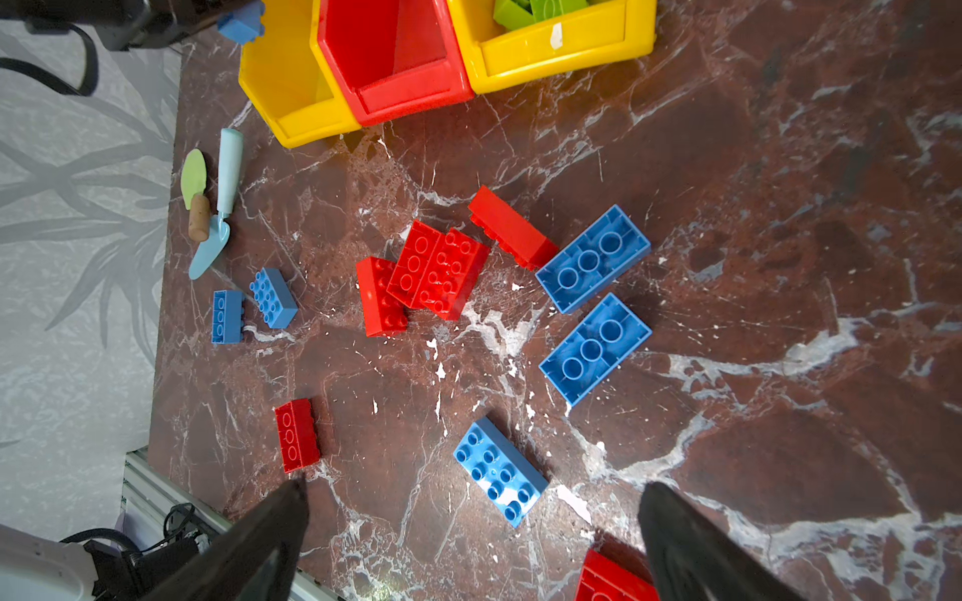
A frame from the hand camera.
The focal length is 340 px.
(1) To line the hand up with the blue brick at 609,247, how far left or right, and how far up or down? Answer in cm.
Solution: 8.7cm right and 2.1cm up
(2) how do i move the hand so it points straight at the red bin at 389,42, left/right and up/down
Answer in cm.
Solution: 8.0cm left and 15.1cm up
